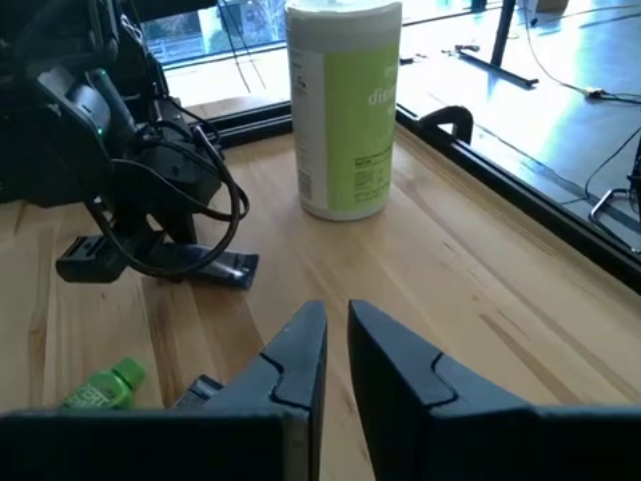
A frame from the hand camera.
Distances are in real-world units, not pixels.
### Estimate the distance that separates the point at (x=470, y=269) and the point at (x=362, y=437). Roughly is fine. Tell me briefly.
Around 20 cm.

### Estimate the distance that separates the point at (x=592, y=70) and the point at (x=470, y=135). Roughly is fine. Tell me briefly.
Around 295 cm.

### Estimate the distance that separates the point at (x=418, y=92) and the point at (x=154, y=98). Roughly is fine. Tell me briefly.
Around 251 cm.

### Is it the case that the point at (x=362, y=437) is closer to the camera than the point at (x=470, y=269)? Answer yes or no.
Yes

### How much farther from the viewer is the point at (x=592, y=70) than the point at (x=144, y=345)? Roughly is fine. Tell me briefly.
Close to 254 cm.

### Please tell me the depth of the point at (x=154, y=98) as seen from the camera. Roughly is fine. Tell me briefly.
54 cm or so.

